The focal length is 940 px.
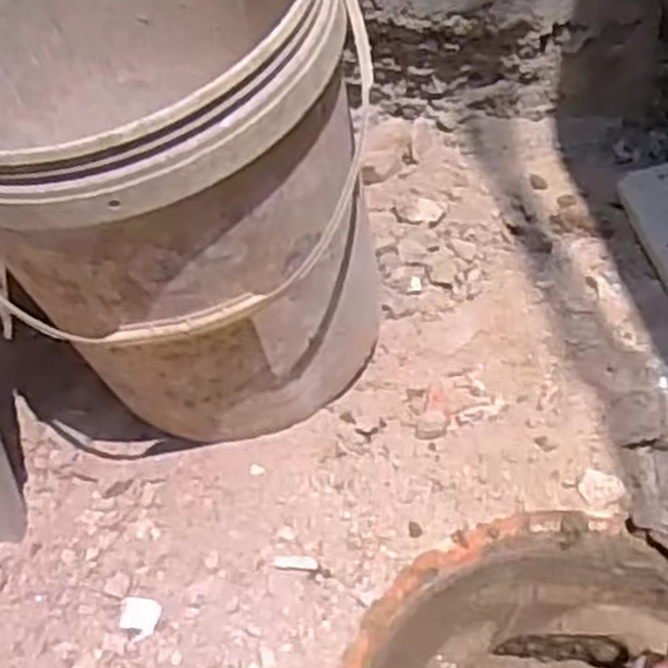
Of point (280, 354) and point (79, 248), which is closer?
point (79, 248)

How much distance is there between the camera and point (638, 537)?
0.536 meters

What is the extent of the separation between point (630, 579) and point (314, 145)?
1.107 feet

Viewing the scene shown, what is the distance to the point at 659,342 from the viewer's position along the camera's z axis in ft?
2.806

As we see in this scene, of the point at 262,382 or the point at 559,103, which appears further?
the point at 559,103

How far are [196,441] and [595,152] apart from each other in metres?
0.545

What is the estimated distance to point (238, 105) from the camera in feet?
1.782

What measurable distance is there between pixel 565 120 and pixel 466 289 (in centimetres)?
27.0

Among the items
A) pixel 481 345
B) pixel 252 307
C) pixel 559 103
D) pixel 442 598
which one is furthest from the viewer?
pixel 559 103

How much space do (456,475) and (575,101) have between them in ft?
1.636

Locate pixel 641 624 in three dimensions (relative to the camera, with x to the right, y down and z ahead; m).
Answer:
(0.181, 0.171, 0.553)

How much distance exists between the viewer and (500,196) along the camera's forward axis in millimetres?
987

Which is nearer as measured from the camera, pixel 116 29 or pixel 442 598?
pixel 442 598

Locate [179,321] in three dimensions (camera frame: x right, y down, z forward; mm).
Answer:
(-105, -9, 647)

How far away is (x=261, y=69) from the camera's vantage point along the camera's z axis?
0.540 meters

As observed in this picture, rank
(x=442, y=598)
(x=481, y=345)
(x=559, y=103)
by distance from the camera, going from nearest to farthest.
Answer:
1. (x=442, y=598)
2. (x=481, y=345)
3. (x=559, y=103)

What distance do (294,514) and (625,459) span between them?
0.272 meters

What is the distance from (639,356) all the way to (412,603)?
388mm

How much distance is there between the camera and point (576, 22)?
3.129 ft

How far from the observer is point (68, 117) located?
79.1cm

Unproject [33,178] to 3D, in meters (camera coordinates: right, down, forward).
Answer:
(-0.166, -0.086, 0.522)

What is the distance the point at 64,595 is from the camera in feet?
2.384

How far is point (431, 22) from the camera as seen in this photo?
958 mm
